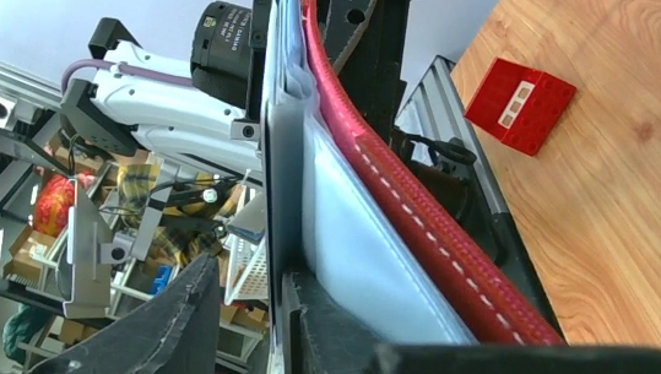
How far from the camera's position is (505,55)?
1.907 feet

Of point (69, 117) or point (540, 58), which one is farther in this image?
point (540, 58)

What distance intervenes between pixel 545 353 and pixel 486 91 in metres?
0.51

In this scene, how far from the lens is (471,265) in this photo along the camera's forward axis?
85mm

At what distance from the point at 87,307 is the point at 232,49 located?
2.004 feet

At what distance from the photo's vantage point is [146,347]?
78 millimetres

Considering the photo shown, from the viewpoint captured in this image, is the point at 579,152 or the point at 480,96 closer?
the point at 579,152

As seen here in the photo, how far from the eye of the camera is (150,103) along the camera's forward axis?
43.6cm

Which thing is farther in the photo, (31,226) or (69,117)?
(31,226)

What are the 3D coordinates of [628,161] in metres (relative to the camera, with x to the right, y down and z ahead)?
(0.193, -0.017, 0.366)

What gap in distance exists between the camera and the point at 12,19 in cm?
72.1

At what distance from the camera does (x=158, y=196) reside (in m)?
0.87

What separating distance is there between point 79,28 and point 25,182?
166.77 inches

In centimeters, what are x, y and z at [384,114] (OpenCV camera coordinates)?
(2.5, -3.4, 25.3)

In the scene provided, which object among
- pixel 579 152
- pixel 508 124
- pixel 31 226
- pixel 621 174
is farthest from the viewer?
pixel 31 226

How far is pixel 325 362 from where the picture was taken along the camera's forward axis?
7.3 centimetres

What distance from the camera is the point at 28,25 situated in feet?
2.38

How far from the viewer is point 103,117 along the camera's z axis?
0.47 m

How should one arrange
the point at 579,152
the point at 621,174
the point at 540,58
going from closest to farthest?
the point at 621,174
the point at 579,152
the point at 540,58

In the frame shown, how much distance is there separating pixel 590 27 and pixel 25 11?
709 millimetres

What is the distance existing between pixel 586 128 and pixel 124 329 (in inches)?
15.98

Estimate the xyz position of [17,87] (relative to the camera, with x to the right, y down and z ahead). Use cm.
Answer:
(-48.6, -15.5, 76.9)
